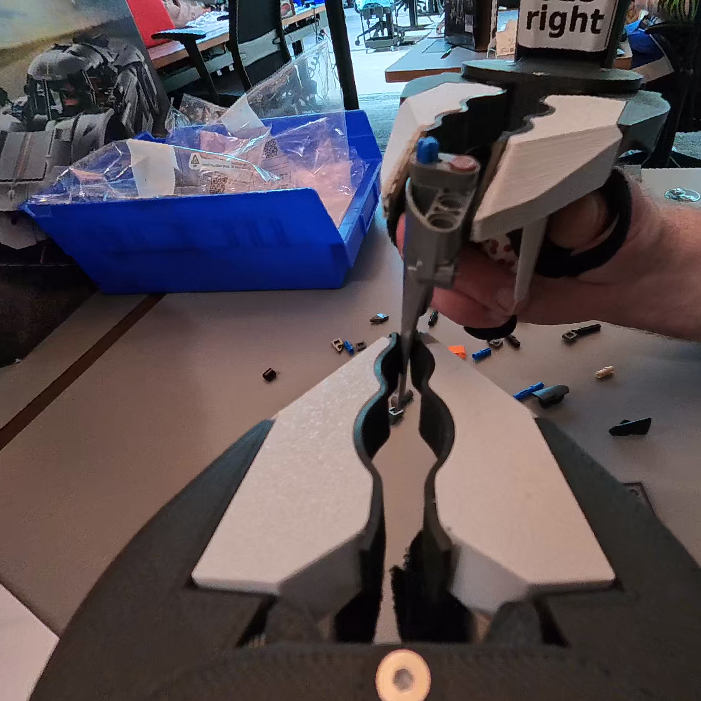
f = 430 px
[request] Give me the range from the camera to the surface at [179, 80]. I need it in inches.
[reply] Approximately 86.0 in.
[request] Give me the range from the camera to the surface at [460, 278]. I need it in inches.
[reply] Approximately 7.8 in.
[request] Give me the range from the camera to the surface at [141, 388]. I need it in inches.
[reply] Approximately 14.9 in.
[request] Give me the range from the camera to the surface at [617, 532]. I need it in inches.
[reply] Approximately 2.5 in.
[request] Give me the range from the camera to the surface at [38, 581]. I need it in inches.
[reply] Approximately 10.4 in.
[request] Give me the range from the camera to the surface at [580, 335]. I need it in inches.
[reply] Approximately 12.5 in.
